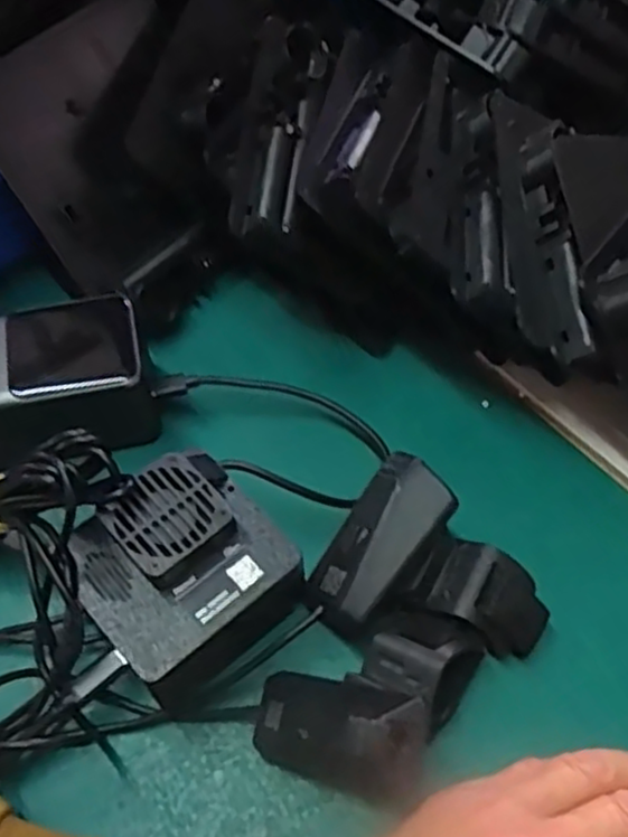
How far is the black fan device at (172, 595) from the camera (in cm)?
32.3
